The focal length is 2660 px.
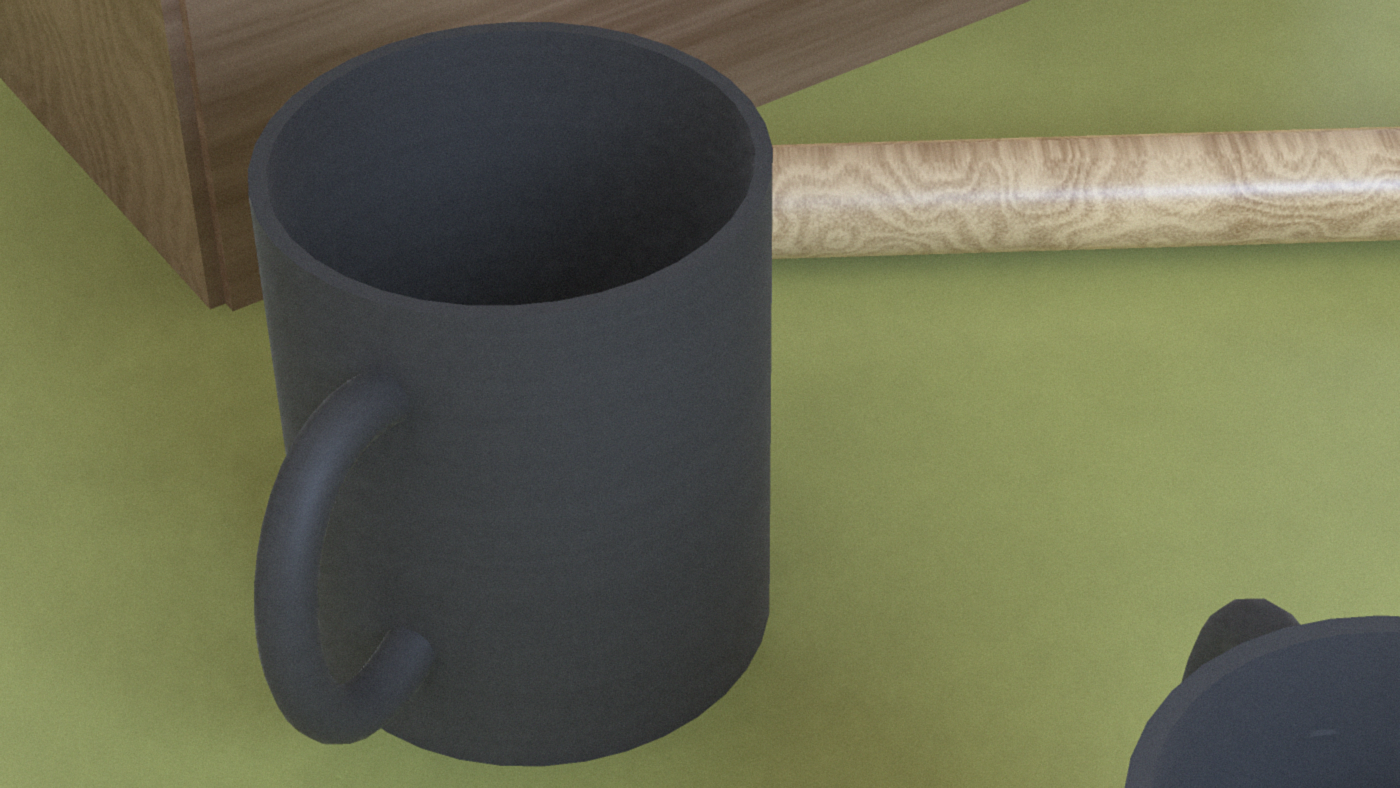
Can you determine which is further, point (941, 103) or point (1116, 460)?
point (941, 103)

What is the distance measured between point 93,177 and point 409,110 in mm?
163

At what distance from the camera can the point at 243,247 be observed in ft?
1.869

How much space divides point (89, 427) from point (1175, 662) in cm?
22.5

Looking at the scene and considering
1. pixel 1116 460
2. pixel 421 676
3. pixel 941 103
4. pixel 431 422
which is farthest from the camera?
pixel 941 103

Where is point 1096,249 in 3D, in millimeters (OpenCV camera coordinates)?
(88, -32, 591)

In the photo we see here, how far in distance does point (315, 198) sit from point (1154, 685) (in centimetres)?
17.5

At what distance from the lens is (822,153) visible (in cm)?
57.7

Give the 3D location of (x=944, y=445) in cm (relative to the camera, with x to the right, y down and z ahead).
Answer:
(5.0, 1.0, 54.0)

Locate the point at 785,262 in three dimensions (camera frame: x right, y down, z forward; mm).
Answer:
(19, -29, 589)

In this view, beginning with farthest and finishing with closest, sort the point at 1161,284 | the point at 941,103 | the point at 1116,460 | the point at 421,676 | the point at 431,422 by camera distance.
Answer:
1. the point at 941,103
2. the point at 1161,284
3. the point at 1116,460
4. the point at 421,676
5. the point at 431,422

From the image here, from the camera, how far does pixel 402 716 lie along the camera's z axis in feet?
1.554

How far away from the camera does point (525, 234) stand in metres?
0.503

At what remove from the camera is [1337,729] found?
35.0cm

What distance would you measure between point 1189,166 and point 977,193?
46 millimetres

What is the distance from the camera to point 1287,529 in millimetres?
519

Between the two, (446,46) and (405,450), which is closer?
(405,450)

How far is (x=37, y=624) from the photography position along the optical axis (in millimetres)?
502

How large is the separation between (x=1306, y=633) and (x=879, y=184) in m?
0.248

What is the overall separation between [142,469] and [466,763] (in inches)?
4.24

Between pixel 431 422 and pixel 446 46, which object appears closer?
pixel 431 422

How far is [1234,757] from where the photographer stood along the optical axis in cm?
34.6

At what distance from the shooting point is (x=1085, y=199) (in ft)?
1.881
